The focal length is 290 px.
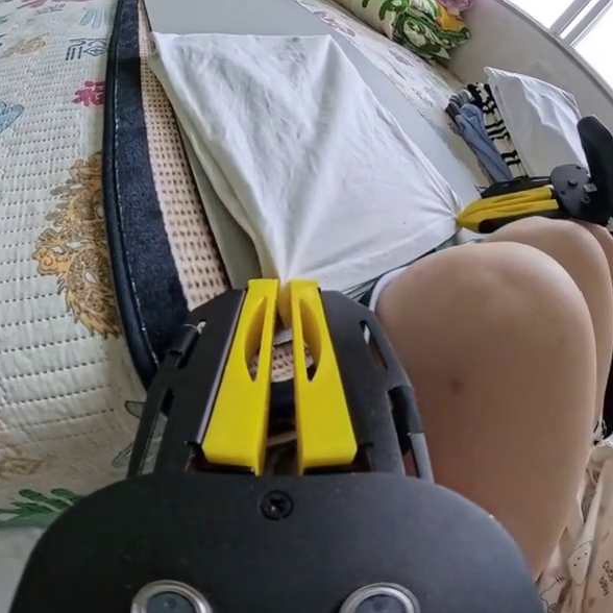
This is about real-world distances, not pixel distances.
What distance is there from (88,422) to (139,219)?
0.188 metres

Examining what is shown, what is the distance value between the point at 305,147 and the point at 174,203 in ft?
0.651

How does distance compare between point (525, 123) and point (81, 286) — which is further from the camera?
point (525, 123)

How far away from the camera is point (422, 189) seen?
1.487 ft

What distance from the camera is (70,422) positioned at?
177 mm

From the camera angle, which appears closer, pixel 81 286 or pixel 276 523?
pixel 276 523

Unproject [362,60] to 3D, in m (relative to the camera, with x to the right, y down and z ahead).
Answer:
(0.186, -0.731, 0.683)

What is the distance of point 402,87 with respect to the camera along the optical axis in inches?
31.75

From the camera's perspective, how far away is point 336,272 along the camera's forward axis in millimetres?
304

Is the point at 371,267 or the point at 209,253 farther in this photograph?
the point at 371,267

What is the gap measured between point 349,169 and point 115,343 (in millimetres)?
361

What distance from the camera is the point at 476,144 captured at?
82.7cm

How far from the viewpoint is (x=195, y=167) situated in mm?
292

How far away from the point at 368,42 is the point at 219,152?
4.327 feet

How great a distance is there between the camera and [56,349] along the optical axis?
7.05 inches

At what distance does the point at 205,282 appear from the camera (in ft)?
0.847

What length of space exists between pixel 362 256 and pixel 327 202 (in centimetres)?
7.9

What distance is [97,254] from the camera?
0.223 meters

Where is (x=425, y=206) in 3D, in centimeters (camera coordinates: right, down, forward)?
(19.5, -15.6, 43.5)

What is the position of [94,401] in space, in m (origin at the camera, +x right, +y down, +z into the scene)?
(-0.165, 0.080, 0.189)

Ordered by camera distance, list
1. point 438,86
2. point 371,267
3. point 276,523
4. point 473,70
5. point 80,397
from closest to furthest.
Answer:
point 276,523 → point 80,397 → point 371,267 → point 438,86 → point 473,70

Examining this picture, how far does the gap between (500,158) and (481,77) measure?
1684 millimetres

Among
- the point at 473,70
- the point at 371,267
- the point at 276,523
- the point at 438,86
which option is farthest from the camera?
the point at 473,70
